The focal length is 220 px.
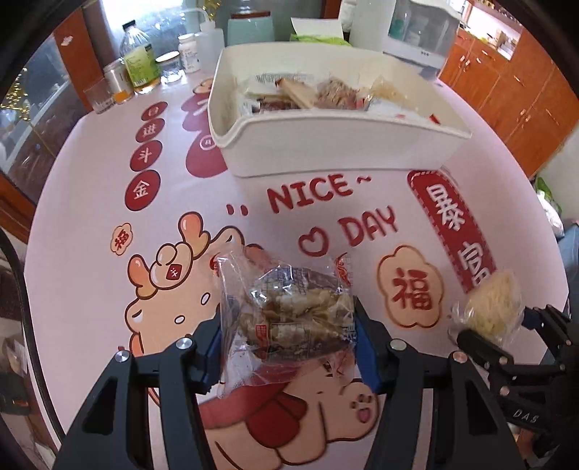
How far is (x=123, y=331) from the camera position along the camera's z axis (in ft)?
0.53

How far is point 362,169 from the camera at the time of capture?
0.802 ft

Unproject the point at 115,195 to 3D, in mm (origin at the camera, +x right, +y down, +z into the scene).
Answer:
(-226, -65, 223)

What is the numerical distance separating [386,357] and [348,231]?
15.9cm

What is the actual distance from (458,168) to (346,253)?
0.27 meters

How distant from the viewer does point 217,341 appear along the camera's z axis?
0.260ft

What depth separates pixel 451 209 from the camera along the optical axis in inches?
9.29

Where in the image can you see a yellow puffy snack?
[492, 311]

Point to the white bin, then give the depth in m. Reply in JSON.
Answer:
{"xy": [337, 152], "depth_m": 0.210}

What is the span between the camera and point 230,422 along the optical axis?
0.461ft

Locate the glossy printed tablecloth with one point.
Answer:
(91, 289)

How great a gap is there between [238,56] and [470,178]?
1.423ft

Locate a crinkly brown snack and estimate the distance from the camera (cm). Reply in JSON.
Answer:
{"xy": [300, 315], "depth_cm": 8.7}

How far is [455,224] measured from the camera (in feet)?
0.75

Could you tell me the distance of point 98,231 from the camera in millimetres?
202

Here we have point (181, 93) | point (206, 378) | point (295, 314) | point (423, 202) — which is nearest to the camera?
point (206, 378)

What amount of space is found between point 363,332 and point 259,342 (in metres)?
0.04

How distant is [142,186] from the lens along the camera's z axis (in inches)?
9.00

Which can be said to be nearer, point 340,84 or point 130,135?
point 340,84

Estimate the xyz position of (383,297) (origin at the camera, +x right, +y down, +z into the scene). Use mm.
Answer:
(89, 48, 190)

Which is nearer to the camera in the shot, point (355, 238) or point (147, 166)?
point (355, 238)
